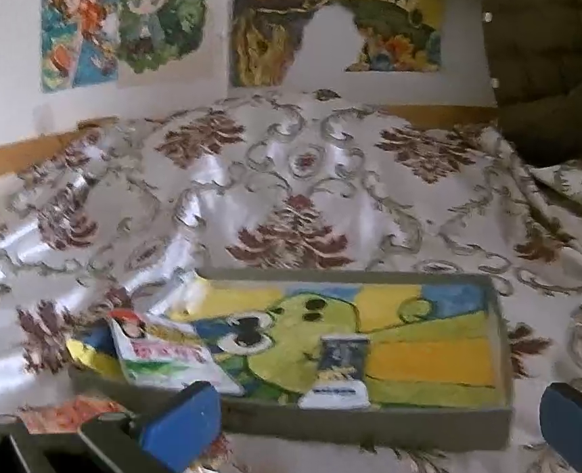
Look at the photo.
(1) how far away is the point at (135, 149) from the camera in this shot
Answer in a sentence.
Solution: I'd estimate 34.9 inches.
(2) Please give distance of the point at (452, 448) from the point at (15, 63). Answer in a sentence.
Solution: That's roughly 57.8 inches.
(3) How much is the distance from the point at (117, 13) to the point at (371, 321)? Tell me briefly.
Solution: Straight line: 44.0 inches.
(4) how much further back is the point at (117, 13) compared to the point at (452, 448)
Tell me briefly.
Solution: Just about 35.3 inches.
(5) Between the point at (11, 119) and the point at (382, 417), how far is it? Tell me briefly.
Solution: Roughly 55.2 inches.
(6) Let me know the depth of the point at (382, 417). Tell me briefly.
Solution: 12.0 inches from the camera.
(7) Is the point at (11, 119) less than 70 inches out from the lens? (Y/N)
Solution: Y.
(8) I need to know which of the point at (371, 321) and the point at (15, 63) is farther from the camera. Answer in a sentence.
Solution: That would be the point at (15, 63).
